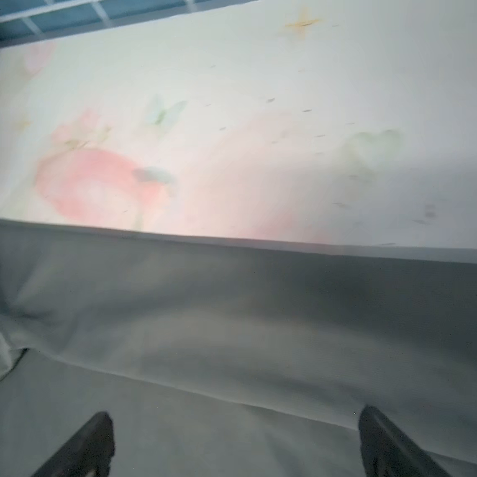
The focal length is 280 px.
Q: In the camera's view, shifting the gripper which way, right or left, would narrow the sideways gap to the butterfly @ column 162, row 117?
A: Left.
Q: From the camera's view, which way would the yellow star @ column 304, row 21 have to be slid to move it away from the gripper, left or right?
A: Right.
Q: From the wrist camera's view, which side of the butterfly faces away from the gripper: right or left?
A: Left.
